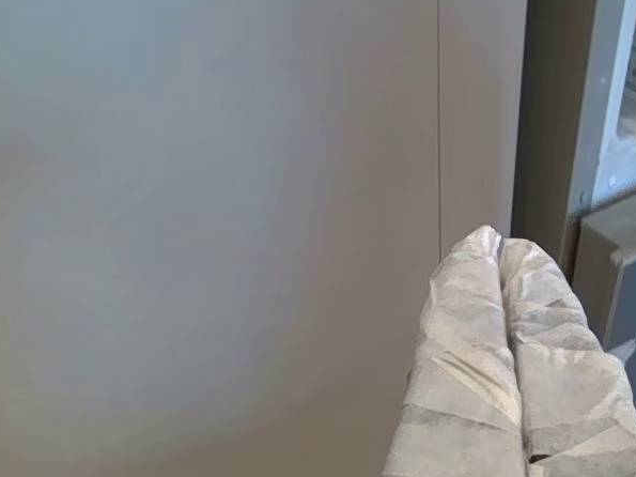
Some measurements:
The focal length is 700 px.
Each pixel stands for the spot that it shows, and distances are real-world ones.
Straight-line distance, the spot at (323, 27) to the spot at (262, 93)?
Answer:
Roughly 0.045 meters.
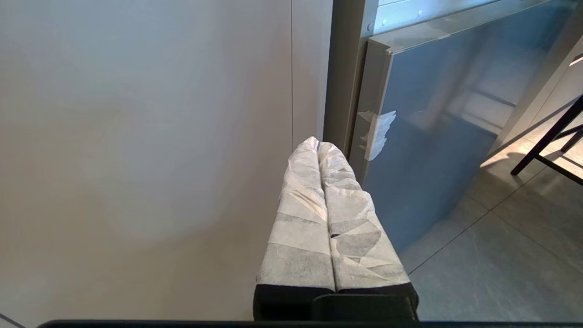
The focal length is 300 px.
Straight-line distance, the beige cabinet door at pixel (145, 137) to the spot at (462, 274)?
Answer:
Roughly 1.085 meters.
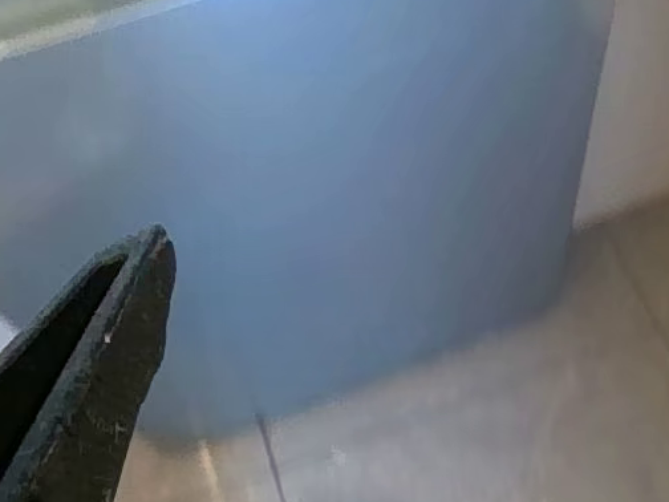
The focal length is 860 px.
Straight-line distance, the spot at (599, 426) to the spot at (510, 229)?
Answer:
Roughly 0.387 meters.
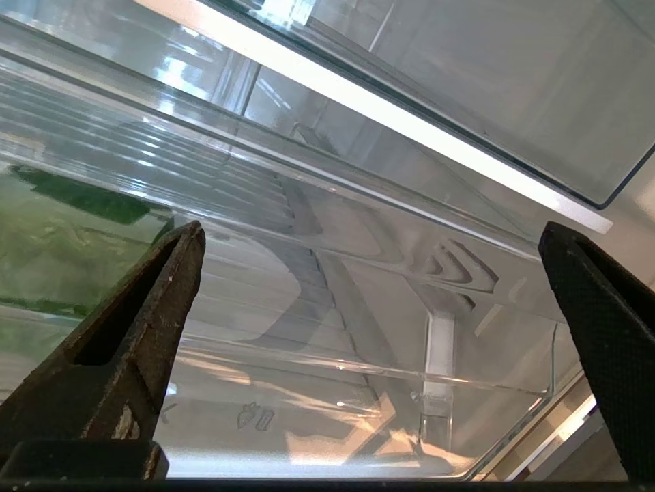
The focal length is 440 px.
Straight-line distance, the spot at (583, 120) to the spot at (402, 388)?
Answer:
Roughly 0.184 meters.
